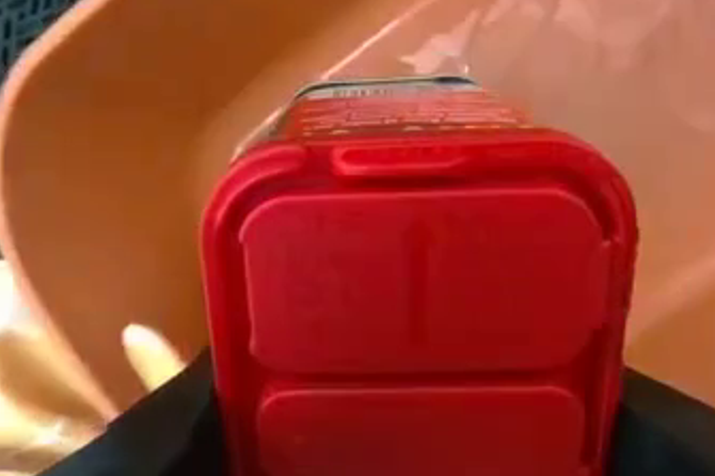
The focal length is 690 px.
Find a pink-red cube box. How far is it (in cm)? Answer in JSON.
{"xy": [419, 400], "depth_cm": 7.6}
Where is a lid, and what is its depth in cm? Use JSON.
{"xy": [419, 274], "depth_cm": 7.1}
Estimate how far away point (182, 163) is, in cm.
15.7
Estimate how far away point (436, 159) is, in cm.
6.7
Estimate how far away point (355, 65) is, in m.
0.165
